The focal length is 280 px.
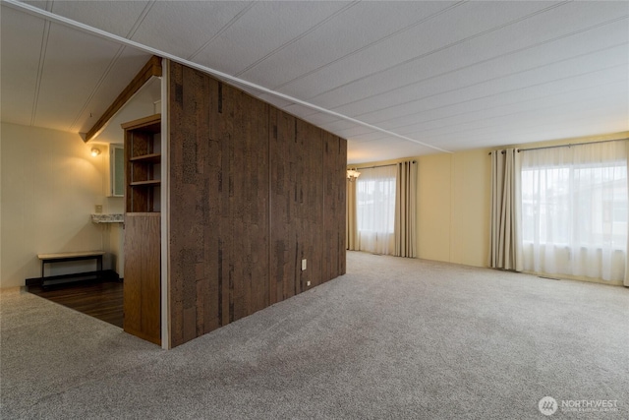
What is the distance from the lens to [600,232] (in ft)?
14.6

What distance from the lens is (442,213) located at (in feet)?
20.6

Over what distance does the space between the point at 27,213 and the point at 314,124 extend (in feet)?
15.0

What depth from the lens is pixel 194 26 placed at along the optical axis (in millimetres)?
1845

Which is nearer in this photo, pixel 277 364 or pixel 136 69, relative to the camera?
pixel 277 364

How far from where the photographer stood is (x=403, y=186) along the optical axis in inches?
265

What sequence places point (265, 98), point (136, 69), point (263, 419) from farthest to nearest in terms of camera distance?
1. point (265, 98)
2. point (136, 69)
3. point (263, 419)

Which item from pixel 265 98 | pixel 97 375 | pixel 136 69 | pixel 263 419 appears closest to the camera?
pixel 263 419

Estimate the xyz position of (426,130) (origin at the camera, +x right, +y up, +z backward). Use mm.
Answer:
(1708, 1219, -4328)

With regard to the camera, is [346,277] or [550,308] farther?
[346,277]

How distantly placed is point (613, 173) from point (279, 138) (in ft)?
16.9

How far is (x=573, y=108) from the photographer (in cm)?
334

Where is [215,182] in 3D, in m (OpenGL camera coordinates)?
(-0.94, 0.26, -2.68)

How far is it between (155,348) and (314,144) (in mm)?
3077

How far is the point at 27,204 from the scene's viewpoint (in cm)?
431

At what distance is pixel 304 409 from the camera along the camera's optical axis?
1.62 metres

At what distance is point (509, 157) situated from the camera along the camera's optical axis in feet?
17.2

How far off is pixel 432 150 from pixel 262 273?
4480mm

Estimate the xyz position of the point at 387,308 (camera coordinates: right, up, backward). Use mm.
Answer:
(859, -1153, -3314)

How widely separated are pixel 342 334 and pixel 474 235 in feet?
14.6

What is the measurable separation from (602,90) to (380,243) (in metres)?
4.95

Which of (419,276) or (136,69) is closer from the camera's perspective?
(136,69)

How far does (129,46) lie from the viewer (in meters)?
2.10
